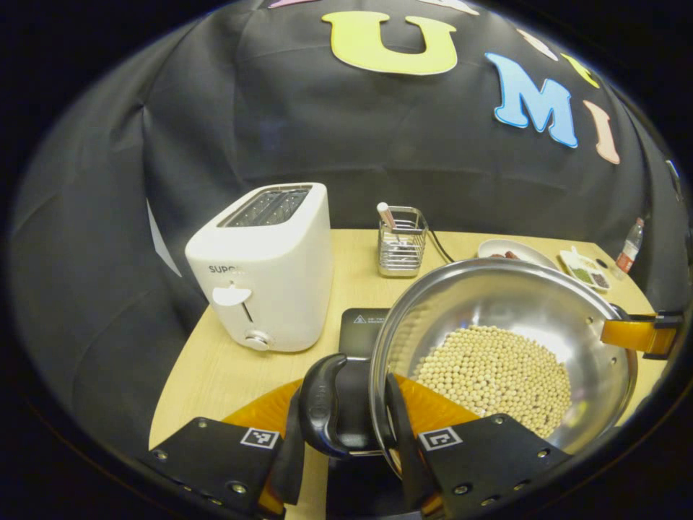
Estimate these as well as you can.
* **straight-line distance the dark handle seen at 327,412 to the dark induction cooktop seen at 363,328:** 157 millimetres
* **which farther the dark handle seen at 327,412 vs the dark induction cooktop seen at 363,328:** the dark induction cooktop
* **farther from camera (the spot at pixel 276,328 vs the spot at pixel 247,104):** the spot at pixel 247,104
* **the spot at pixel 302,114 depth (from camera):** 427 millimetres
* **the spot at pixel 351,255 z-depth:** 486 millimetres
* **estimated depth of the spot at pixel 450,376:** 177 millimetres
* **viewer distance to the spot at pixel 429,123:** 440 millimetres
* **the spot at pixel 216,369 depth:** 230 millimetres
